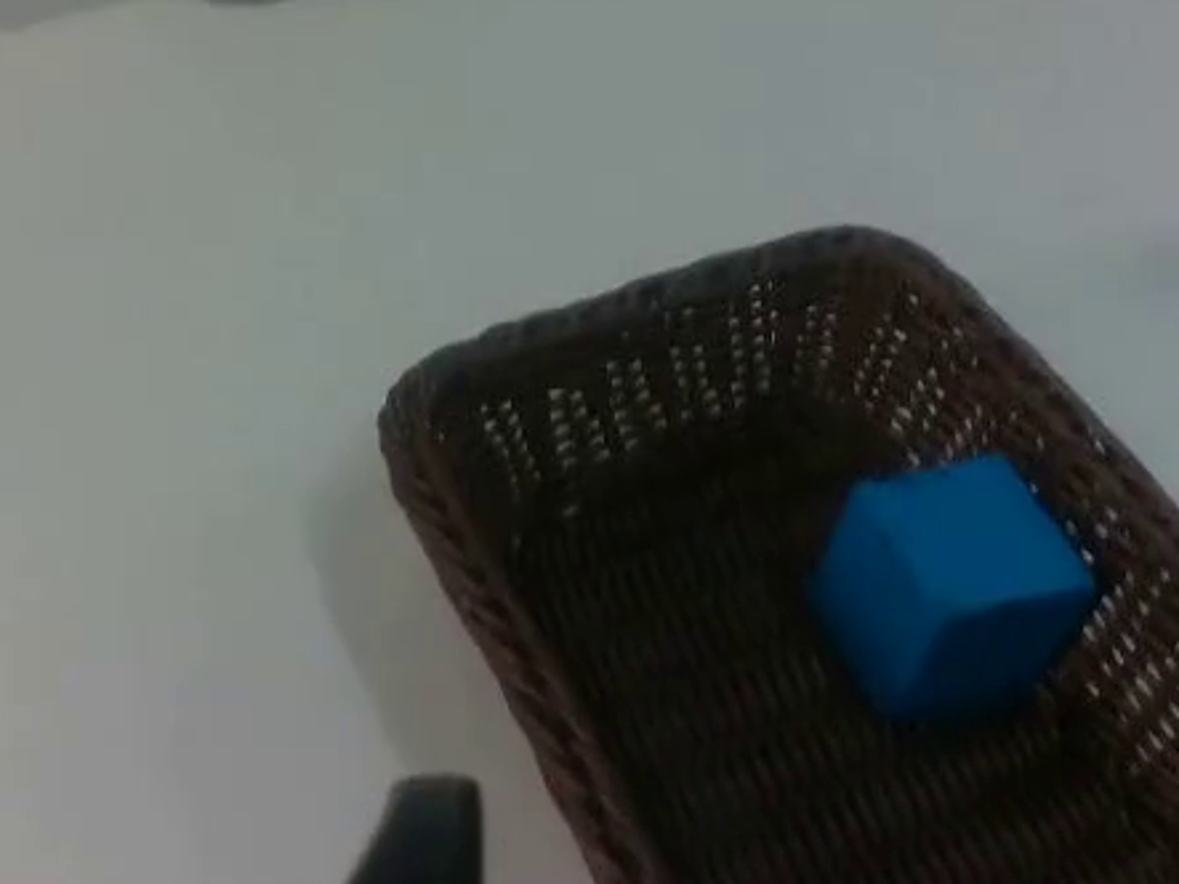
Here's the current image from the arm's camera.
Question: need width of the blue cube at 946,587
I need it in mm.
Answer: ~72 millimeters

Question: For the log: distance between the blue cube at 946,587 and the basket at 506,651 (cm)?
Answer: ~12.1 centimeters

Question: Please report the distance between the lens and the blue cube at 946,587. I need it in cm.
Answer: ~44.2 centimeters

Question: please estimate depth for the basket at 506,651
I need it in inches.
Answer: ~16.9 inches

